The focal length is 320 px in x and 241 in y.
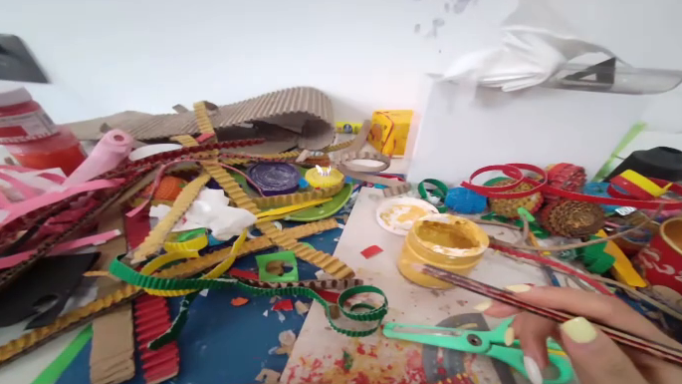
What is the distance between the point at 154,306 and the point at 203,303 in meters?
0.032

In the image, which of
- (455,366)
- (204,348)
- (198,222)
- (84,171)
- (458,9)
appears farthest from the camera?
(458,9)

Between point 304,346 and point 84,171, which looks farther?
point 84,171

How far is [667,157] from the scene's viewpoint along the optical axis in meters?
0.340

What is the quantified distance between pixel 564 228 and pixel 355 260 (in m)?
0.209

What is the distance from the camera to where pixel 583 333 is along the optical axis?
11.4 centimetres

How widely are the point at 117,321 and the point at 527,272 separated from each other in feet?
1.081

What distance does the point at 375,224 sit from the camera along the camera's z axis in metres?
0.324

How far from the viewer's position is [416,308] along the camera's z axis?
229 millimetres

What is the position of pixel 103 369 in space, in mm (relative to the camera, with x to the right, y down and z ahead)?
(-143, 143, 191)

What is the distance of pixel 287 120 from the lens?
1.837 feet

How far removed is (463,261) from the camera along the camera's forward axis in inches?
9.44

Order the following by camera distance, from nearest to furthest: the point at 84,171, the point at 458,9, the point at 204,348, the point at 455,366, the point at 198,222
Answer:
the point at 455,366, the point at 204,348, the point at 198,222, the point at 84,171, the point at 458,9

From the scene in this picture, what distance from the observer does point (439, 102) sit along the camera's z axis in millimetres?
327

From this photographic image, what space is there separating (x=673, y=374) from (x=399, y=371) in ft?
0.447

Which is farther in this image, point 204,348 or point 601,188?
point 601,188

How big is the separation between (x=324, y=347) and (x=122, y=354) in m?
0.127

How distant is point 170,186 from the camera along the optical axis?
1.048ft

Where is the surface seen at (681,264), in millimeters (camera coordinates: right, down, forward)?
(273, 77, 222)

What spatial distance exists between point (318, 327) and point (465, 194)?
0.731 ft

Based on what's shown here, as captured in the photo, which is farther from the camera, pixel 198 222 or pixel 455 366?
pixel 198 222

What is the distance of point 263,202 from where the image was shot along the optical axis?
32.2cm

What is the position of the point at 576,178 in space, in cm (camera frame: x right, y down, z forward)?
(25.2, -1.8, 31.9)
